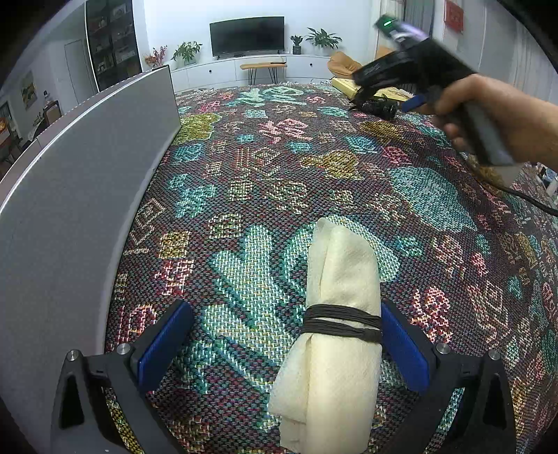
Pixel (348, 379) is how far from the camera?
2.7 in.
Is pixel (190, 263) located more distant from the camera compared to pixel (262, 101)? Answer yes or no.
No.
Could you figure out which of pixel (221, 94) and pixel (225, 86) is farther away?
Pixel (225, 86).
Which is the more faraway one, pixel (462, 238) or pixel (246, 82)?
Pixel (246, 82).
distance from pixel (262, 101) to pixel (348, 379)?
15.0 in.
